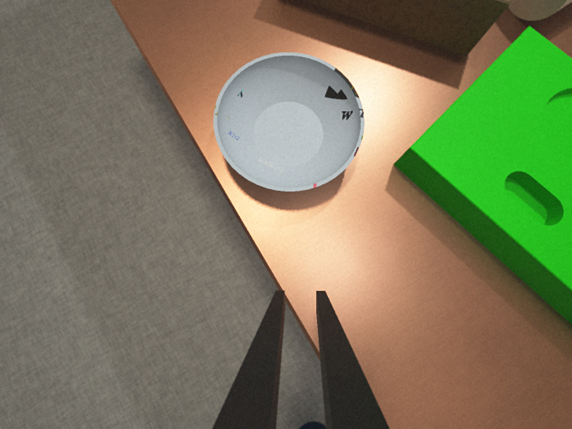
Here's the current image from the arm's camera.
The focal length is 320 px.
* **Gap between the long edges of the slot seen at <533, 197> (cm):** 1.7 cm
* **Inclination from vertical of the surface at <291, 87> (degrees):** 55°
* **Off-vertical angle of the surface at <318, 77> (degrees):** 43°
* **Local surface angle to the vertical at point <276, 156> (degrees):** 90°
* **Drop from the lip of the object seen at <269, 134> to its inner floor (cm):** 1.8 cm
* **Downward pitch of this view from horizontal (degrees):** 78°
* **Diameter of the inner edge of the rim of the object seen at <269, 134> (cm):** 7.9 cm
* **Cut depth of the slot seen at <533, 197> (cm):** 1.0 cm
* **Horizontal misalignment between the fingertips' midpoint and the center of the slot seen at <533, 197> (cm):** 13.3 cm
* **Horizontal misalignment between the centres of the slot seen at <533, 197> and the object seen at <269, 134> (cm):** 13.5 cm
